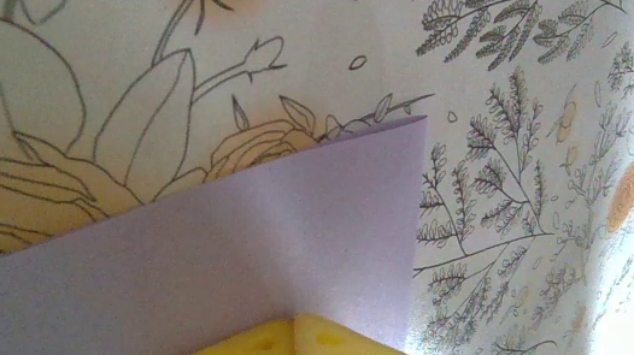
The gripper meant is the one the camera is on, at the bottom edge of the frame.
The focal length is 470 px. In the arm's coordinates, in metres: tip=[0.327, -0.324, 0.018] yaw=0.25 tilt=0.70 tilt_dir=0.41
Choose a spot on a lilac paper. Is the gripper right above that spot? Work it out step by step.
Lilac paper: at (15, 344)
Going straight down, the gripper lands at: (291, 336)
Gap right in the picture ~ -0.046 m
Gap up in the picture ~ 0.023 m
Picture right, in the arm's axes = (cos(yaw), sin(yaw)) = (cos(0.25), sin(0.25)) = (0.969, 0.247)
Picture up, in the arm's axes = (-sin(yaw), cos(yaw)) = (-0.247, 0.969)
Move = gap right * picture right + gap up * picture up = -0.046 * (0.969, 0.247) + 0.023 * (-0.247, 0.969) = (-0.050, 0.011) m
New position = tip + move = (0.327, -0.324) + (-0.050, 0.011) = (0.277, -0.313) m
Length of the move = sqrt((-0.050)**2 + 0.011**2) = 0.051 m
Lined up (within 0.02 m)? 0.051 >= 0.02, so no
